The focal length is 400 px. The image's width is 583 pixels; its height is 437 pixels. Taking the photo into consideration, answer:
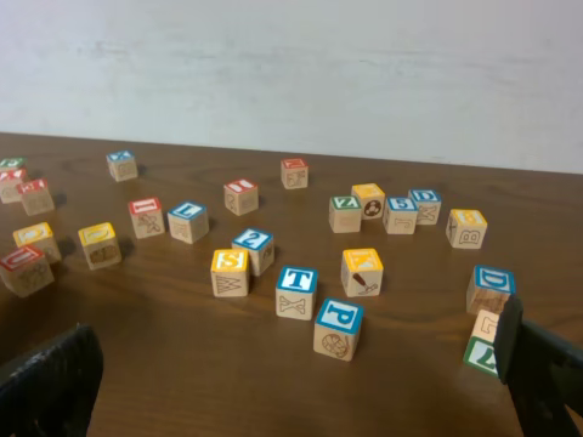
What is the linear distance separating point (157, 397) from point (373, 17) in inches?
19.52

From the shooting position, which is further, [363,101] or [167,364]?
[363,101]

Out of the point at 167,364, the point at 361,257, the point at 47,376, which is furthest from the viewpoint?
the point at 361,257

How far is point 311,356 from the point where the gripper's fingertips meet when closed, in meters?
0.214

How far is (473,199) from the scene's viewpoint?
50.9 cm

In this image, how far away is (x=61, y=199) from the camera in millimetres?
492

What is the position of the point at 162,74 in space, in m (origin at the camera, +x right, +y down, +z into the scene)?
(-0.195, -0.217, 0.593)

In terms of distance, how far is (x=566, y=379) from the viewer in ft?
0.230

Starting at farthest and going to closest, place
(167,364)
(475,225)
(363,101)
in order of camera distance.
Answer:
(363,101) > (475,225) > (167,364)

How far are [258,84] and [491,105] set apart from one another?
1.093ft

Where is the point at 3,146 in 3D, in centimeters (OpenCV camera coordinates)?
(-46.4, -11.6, 63.3)

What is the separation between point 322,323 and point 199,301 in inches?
4.66

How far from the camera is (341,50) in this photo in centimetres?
53.7

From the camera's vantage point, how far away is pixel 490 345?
279 mm

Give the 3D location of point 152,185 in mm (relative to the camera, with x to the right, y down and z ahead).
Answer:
(-185, -45, 527)

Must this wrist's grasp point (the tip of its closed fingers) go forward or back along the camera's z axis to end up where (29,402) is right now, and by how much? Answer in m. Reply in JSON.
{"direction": "back", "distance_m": 0.029}

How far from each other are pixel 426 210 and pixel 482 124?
8.27 inches

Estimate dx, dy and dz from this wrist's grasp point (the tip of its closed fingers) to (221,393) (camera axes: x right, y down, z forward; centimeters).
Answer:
(-4.9, 8.5, 17.4)

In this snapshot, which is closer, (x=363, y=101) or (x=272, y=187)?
(x=272, y=187)

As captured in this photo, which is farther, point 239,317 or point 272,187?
point 272,187

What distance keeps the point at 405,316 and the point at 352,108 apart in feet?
1.131

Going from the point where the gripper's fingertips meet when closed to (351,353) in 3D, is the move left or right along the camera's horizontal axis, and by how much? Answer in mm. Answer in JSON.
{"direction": "right", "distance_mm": 43}

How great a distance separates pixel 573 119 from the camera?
0.541 meters

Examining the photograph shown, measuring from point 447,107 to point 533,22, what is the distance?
0.140 meters

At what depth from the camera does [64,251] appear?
40.2 cm

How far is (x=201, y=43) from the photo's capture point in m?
0.561

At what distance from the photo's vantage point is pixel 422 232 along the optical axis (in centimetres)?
44.3
